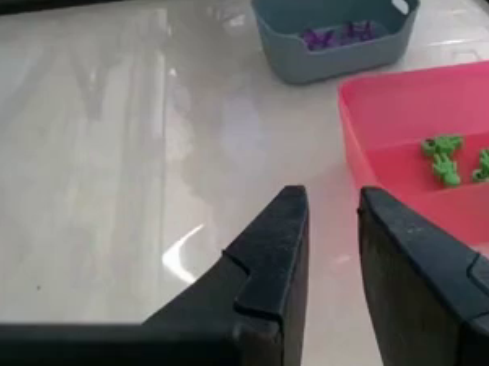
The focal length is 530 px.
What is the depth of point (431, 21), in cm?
59.6
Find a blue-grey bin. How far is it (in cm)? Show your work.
Position in the image: (324, 2)
Opposite edges: (262, 41), (417, 7)
Size in the image = √((417 - 262)² + (41 - 7)²) = 159 px
Actual size ≈ 15.8 cm
Depth = focal length · actual size / size in the image = 530 · 15.8 / 159 = 52.7 cm
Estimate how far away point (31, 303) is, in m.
0.337
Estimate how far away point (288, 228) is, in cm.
8.5
